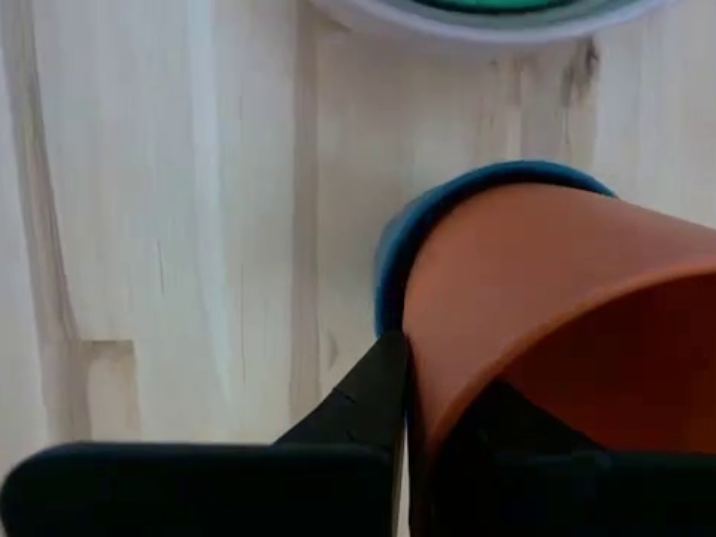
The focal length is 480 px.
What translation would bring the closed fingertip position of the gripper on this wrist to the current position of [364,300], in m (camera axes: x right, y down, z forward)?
(-0.008, -0.005, 0.120)

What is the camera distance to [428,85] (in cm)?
21.8

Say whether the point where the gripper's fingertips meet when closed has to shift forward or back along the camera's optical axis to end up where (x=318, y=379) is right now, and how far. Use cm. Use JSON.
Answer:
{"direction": "forward", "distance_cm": 12.3}

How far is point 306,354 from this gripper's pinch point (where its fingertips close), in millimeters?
128

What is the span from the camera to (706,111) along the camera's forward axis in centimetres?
23.1

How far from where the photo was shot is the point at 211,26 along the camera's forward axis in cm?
20.8

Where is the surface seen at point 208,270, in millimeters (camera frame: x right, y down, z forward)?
(-69, 1, 221)

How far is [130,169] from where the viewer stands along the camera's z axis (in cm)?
21.3

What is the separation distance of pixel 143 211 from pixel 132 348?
6.4cm

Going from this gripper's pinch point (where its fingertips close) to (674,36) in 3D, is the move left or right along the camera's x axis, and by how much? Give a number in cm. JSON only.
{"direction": "right", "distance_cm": 13.8}

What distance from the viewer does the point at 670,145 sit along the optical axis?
0.232 m

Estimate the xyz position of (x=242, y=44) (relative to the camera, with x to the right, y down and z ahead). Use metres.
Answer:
(-0.050, -0.097, 0.209)

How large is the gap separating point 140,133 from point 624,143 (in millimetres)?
224

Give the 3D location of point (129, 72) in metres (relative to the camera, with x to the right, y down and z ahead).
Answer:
(-0.099, -0.084, 0.208)

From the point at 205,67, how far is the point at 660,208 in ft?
0.736

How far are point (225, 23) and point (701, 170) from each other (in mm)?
235

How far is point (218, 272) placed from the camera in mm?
222

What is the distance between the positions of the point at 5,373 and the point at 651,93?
0.331 metres

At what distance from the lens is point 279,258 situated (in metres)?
0.223

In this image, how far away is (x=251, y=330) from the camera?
0.743 feet

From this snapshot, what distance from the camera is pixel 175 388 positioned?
8.96 inches

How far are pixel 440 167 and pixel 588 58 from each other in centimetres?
8.6
